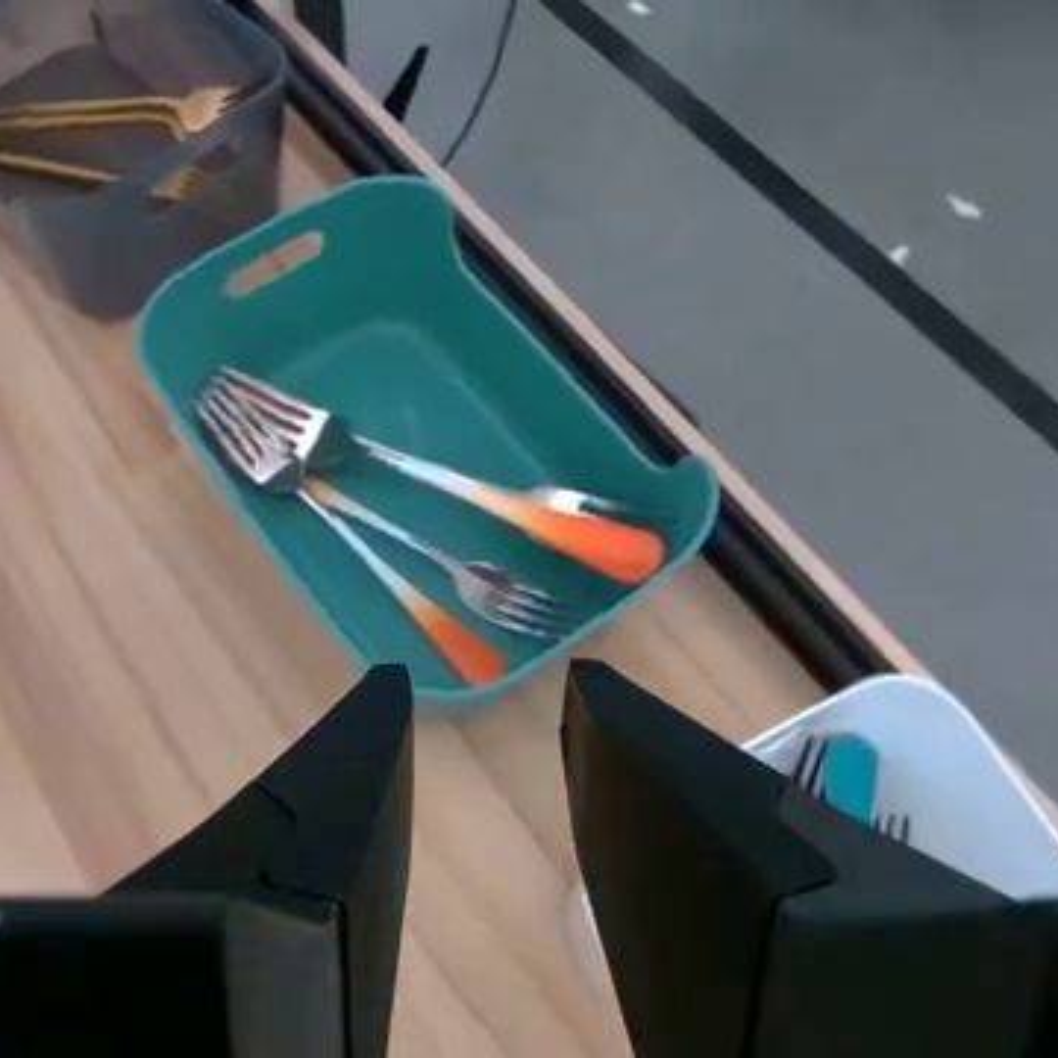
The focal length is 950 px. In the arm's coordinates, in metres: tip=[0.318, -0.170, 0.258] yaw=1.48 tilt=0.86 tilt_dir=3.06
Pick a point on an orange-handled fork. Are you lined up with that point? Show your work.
Orange-handled fork: pixel (553, 512)
Going straight down, the gripper lands at: (440, 939)
Error right in the picture ≈ 0.044 m
Error up in the picture ≈ 0.151 m
Picture right, in the arm's axes = (cos(yaw), sin(yaw)) = (cos(1.48), sin(1.48)) = (0.091, 0.996)
Picture up, in the arm's axes = (-sin(yaw), cos(yaw)) = (-0.996, 0.091)
Move = error right × picture right + error up × picture up = 0.044 × (0.091, 0.996) + 0.151 × (-0.996, 0.091) = (-0.146, 0.058) m
New position = tip + move = (0.318, -0.170) + (-0.146, 0.058) = (0.172, -0.112) m
Length of the move = √((-0.146)² + 0.058²) = 0.157 m
Lined up (within 0.02 m)? 0.157 ≥ 0.02, so no
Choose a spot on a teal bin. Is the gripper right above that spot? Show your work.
Teal bin: pixel (339, 304)
Going straight down, the gripper lands at: (440, 939)
Error right in the picture ≈ -0.045 m
Error up in the picture ≈ 0.262 m
Picture right, in the arm's axes = (cos(yaw), sin(yaw)) = (cos(1.48), sin(1.48)) = (0.091, 0.996)
Picture up, in the arm's axes = (-sin(yaw), cos(yaw)) = (-0.996, 0.091)
Move = error right × picture right + error up × picture up = -0.045 × (0.091, 0.996) + 0.262 × (-0.996, 0.091) = (-0.265, -0.021) m
New position = tip + move = (0.318, -0.170) + (-0.265, -0.021) = (0.053, -0.191) m
Length of the move = √((-0.265)² + (-0.021)²) = 0.266 m
Lined up (within 0.02 m)? 0.266 ≥ 0.02, so no
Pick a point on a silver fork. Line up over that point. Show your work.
Silver fork: pixel (254, 445)
Going straight down, the gripper lands at: (440, 939)
Error right in the picture ≈ -0.080 m
Error up in the picture ≈ 0.196 m
Picture right, in the arm's axes = (cos(yaw), sin(yaw)) = (cos(1.48), sin(1.48)) = (0.091, 0.996)
Picture up, in the arm's axes = (-sin(yaw), cos(yaw)) = (-0.996, 0.091)
Move = error right × picture right + error up × picture up = -0.080 × (0.091, 0.996) + 0.196 × (-0.996, 0.091) = (-0.202, -0.062) m
New position = tip + move = (0.318, -0.170) + (-0.202, -0.062) = (0.116, -0.232) m
Length of the move = √((-0.202)² + (-0.062)²) = 0.211 m
Lined up before moving (within 0.02 m)? 0.211 ≥ 0.02, so no
